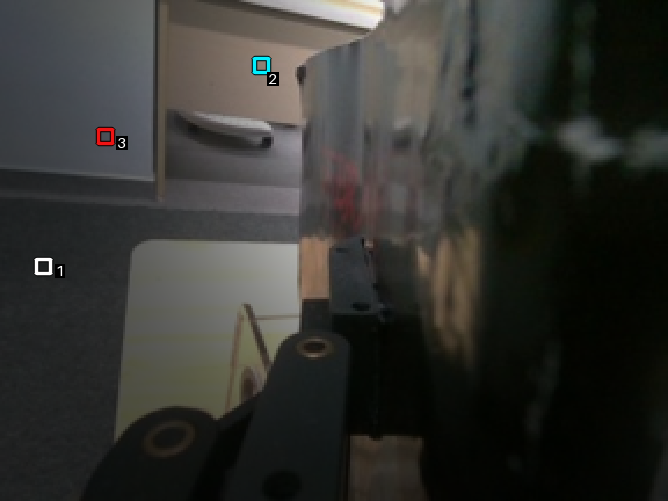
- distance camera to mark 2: 5 feet
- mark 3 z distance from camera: 5 feet
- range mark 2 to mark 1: 3 feet
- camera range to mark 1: 4 feet
